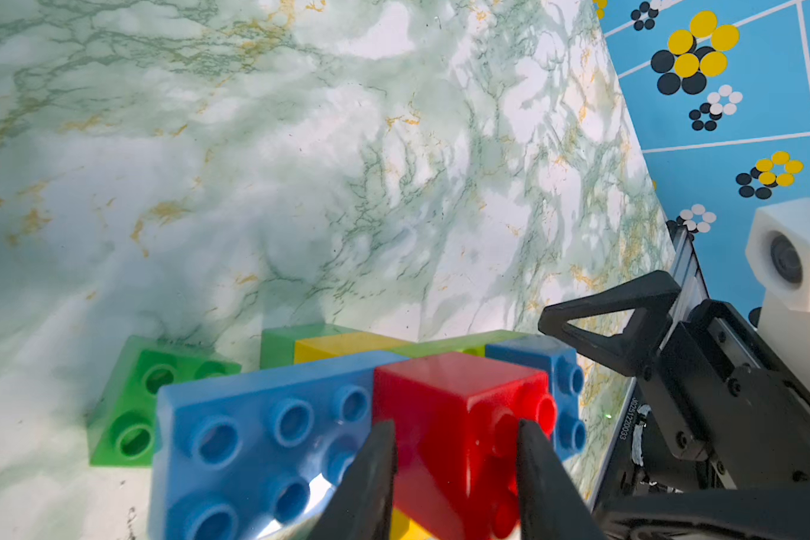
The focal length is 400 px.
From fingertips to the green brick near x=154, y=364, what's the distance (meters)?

Close to 0.097 m.

